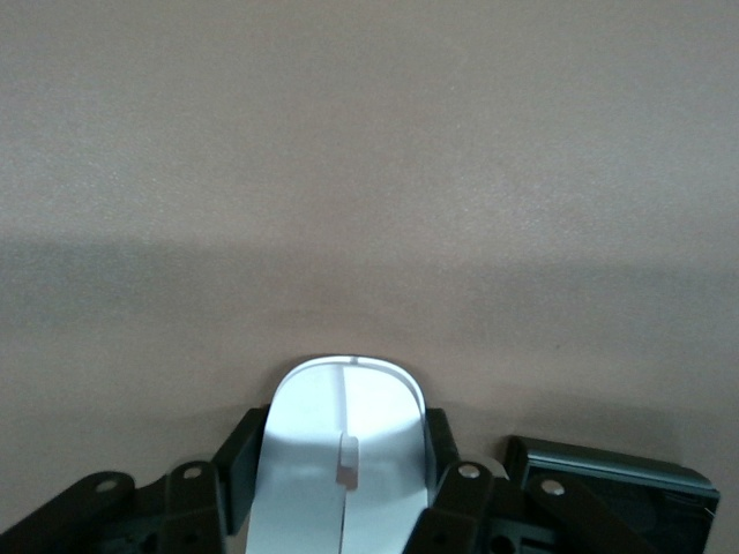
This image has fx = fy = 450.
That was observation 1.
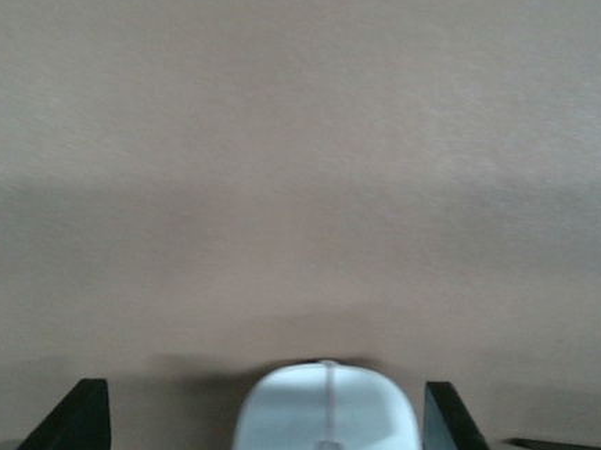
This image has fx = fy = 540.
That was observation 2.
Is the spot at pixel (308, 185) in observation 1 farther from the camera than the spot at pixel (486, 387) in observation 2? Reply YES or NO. NO
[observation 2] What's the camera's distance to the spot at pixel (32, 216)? 0.163 m
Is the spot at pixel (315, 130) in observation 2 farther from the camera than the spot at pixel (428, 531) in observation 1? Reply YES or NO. YES
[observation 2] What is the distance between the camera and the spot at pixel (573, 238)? 0.174 m
